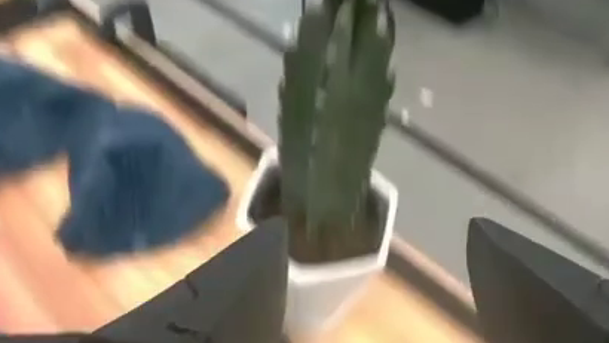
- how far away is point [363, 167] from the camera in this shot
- 31.9 cm
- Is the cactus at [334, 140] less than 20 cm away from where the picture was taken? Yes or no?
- no
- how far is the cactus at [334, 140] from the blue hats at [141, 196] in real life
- 31.8 cm
